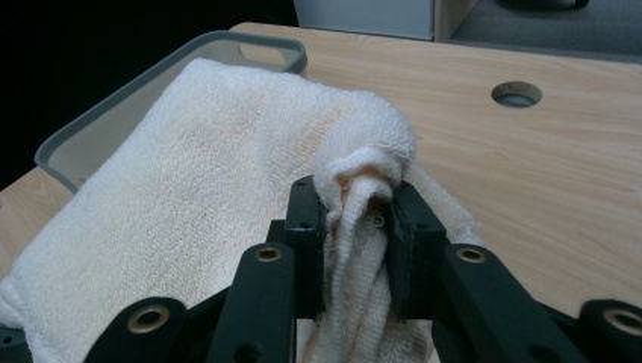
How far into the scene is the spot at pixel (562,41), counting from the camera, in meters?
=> I'd say 1.342 meters.
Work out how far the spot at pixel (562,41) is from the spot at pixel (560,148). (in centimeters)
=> About 140.7 centimeters.
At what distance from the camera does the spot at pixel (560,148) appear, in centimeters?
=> It's 30.1 centimeters away.
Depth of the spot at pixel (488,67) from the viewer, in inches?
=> It's about 15.9 inches away.
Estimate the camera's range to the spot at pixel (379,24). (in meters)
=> 1.527 meters or so.
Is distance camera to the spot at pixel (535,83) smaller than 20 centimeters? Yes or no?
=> no
